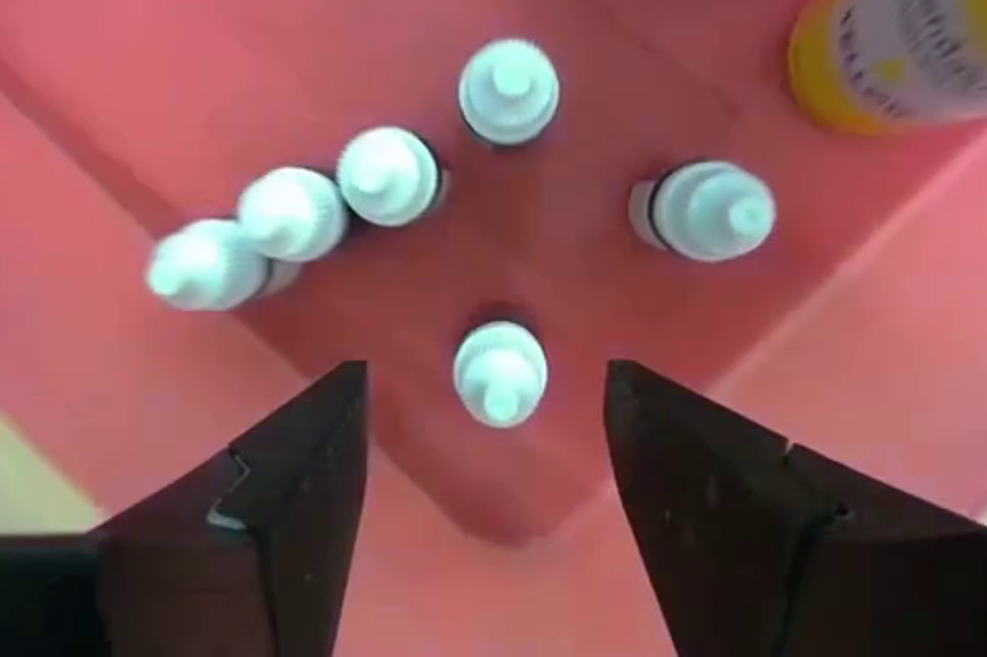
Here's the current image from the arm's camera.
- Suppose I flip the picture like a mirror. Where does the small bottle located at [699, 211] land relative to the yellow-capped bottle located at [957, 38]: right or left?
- right
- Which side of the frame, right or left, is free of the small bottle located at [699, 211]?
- left
